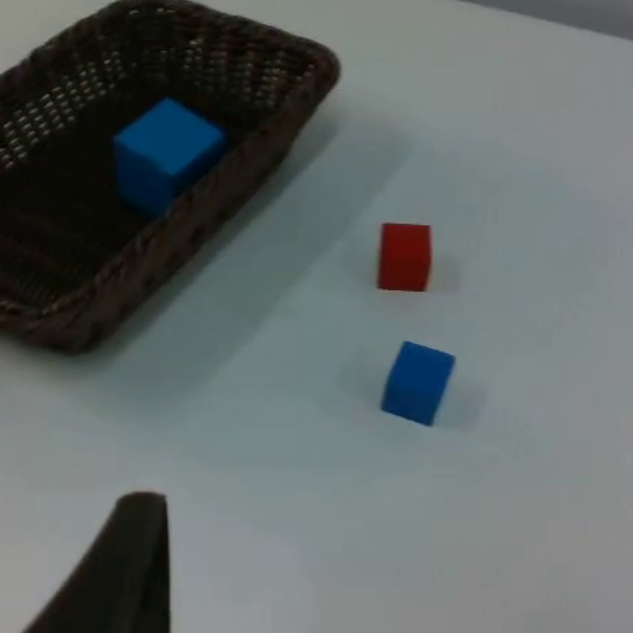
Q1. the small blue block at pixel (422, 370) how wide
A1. 2.9 centimetres

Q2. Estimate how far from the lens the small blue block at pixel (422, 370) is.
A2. 44.8 centimetres

